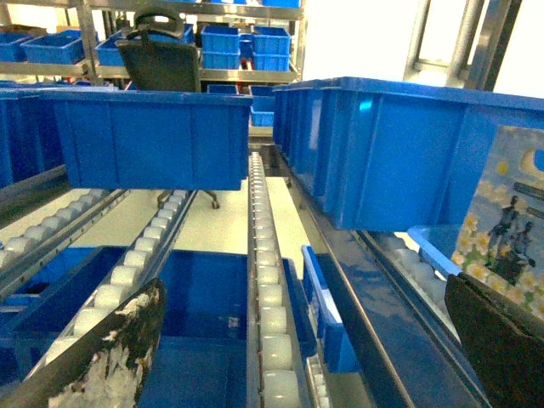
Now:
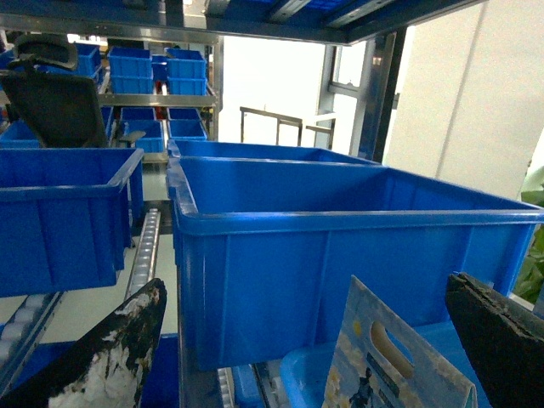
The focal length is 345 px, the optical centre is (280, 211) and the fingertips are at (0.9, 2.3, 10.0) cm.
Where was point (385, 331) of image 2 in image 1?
[538, 156]
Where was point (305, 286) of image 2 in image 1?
[437, 160]
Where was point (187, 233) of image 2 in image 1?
[345, 89]
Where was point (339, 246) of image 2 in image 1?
[473, 123]
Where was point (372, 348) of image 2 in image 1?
[521, 175]
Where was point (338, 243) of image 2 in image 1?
[473, 121]
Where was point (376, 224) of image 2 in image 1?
[510, 104]
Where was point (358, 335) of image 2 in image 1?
[503, 173]
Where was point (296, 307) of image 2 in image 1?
[426, 181]
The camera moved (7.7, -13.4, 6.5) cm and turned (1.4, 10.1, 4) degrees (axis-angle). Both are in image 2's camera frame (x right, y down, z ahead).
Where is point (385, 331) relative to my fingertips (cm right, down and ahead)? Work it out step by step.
Match in image 1: (538, 156)
Lens distortion: small
Corrected for the turn = (538, 156) rotated by (-1.4, -10.1, -4) degrees = (449, 156)
Shift in y = 156 - 331 = -175 px
Pixels from centre = 156 - 211 = -55 px
Depth = (focal length × move down - pixels from centre × move ahead) / shift = (345 × (-13.4) - (-55) × 6.5) / (-175) = (-4623 - (-357.5)) / (-175) = -4265.5 / (-175) = 24.4 cm
Right of the camera = (x - centre x) × depth / focal length = (385 - 280) × 24.4 / 345 = 7.4 cm
Down from the camera = (y - centre y) × depth / focal length = (331 - 211) × 24.4 / 345 = 8.5 cm
From the fingertips = (right, down, depth) - fingertips = (7.4, 8.5, 24.4) - (0.9, 2.3, 10.0) = (6.5, 6.2, 14.4) cm
Between the fingers? no
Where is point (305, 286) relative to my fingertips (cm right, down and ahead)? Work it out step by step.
Match in image 1: (437, 160)
Lens distortion: small
Corrected for the turn = (437, 160) rotated by (-1.4, -10.1, -4) degrees = (365, 163)
Shift in y = 163 - 286 = -123 px
Pixels from centre = 163 - 211 = -48 px
Depth = (focal length × move down - pixels from centre × move ahead) / shift = (345 × (-13.4) - (-48) × 6.5) / (-123) = (-4623 - (-312)) / (-123) = -4311 / (-123) = 35.0 cm
Right of the camera = (x - centre x) × depth / focal length = (305 - 280) × 35.0 / 345 = 2.5 cm
Down from the camera = (y - centre y) × depth / focal length = (286 - 211) × 35.0 / 345 = 7.6 cm
From the fingertips = (right, down, depth) - fingertips = (2.5, 7.6, 35.0) - (0.9, 2.3, 10.0) = (1.6, 5.3, 25.0) cm
Between the fingers? no
